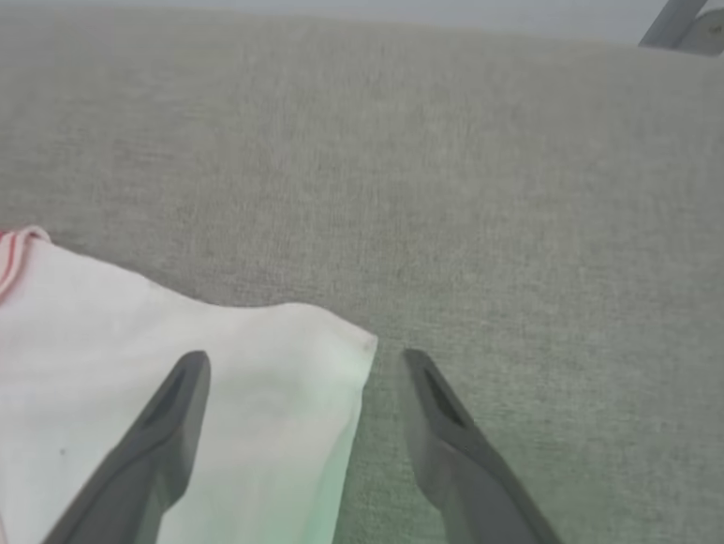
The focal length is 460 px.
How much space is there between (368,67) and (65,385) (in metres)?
0.185

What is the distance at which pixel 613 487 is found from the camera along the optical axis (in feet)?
0.480

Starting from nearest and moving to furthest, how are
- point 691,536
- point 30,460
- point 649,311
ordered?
point 30,460
point 691,536
point 649,311

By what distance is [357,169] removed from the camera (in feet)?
0.616

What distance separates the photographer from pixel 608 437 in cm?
15.3

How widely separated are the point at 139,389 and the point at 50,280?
0.045m

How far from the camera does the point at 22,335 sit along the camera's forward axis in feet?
0.400

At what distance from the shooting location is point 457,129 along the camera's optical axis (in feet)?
0.675

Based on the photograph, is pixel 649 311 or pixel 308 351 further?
pixel 649 311

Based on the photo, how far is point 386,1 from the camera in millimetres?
382

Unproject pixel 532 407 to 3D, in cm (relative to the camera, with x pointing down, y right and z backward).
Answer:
(4.3, 5.3, -15.3)

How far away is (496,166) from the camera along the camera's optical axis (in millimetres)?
198

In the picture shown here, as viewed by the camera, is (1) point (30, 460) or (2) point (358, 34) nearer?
(1) point (30, 460)

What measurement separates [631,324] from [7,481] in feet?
0.670

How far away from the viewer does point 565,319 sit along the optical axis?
0.169 m

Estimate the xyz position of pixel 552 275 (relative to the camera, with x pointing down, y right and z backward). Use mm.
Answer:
(1, 67, -177)

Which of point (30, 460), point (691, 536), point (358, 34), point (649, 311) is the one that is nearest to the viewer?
point (30, 460)

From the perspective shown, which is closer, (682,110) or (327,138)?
(327,138)

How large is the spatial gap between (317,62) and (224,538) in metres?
0.199

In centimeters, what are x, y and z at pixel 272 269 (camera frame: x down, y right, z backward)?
(-0.1, -3.2, -16.1)

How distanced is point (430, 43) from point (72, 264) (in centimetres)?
19.3

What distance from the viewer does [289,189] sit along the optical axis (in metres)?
0.179

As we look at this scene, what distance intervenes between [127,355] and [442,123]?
15.7cm
